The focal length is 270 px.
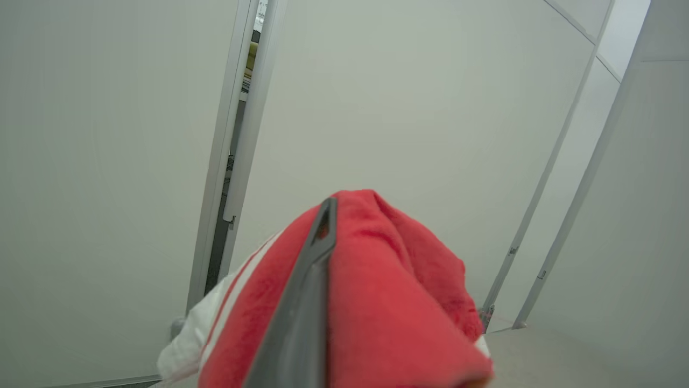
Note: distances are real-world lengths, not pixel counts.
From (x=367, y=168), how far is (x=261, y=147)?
256 mm

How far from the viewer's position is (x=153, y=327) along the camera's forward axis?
22.05 inches

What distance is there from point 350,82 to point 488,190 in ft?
1.976

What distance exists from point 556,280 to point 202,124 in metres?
1.183

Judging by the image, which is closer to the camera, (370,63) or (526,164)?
(370,63)

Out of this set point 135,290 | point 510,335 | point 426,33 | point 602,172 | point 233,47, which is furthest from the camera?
point 602,172

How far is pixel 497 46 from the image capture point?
67.7 cm

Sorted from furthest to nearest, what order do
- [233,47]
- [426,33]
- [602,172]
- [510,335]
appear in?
1. [602,172]
2. [510,335]
3. [426,33]
4. [233,47]

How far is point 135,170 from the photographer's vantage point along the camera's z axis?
453 mm

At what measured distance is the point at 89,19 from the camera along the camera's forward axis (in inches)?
14.28

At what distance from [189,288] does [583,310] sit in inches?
45.31

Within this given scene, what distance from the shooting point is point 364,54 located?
55.2 cm

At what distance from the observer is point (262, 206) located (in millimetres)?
574

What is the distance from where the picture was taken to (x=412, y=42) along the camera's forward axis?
0.585m

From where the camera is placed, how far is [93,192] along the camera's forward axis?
17.13 inches

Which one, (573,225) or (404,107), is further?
(573,225)

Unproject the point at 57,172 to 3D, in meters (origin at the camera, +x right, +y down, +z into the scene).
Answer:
(-0.460, -0.033, 0.404)

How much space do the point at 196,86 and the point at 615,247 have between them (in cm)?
117.4

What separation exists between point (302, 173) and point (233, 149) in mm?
150

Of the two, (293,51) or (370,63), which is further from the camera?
(370,63)

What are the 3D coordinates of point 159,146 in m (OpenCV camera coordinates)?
(-0.323, -0.081, 0.458)

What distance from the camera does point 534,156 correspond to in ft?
2.974

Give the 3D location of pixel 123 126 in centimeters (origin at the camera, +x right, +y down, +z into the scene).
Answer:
(-36.3, -10.9, 42.5)
